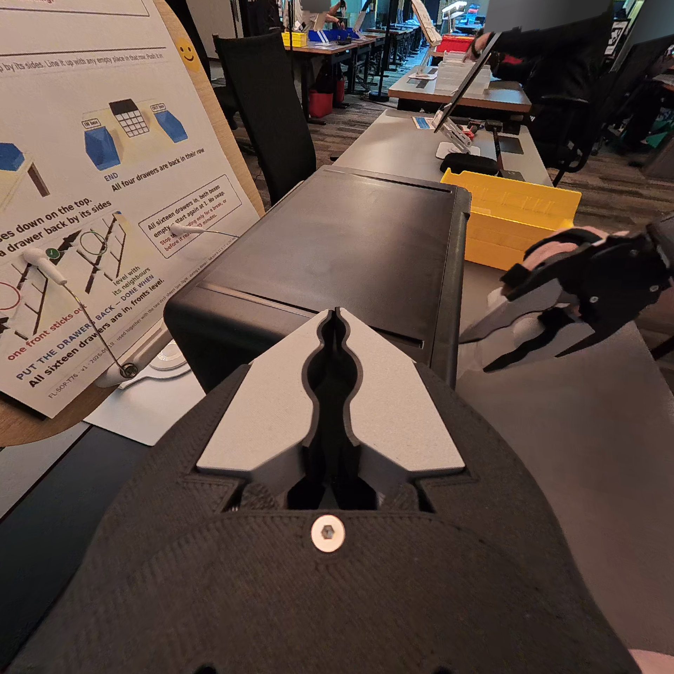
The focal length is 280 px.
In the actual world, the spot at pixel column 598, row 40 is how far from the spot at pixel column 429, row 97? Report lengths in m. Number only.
0.84
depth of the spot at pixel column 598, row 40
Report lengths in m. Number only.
1.42
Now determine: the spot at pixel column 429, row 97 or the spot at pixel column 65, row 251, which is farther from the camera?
spot at pixel column 429, row 97
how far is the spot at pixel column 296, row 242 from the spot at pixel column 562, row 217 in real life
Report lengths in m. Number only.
0.72
